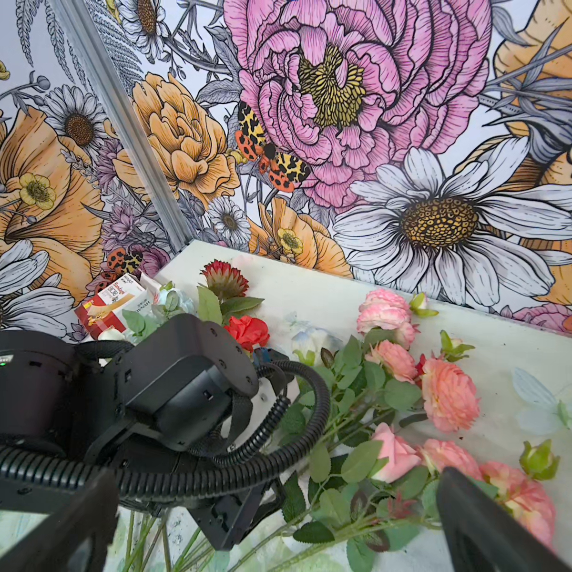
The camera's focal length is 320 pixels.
- Which way in the frame, right or left, does the red rose at (250, 330) need to be nudged to align with the gripper? Return JSON.
- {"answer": "right"}
- Consider the pink rose at (450, 402). Is the red rose at (250, 330) to its right or its left in the image? Return JSON.
- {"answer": "left"}
- Judging by depth from the camera, is the pink rose at (450, 402) farther or closer than the red rose at (250, 330)? Return JSON.
- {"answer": "closer"}
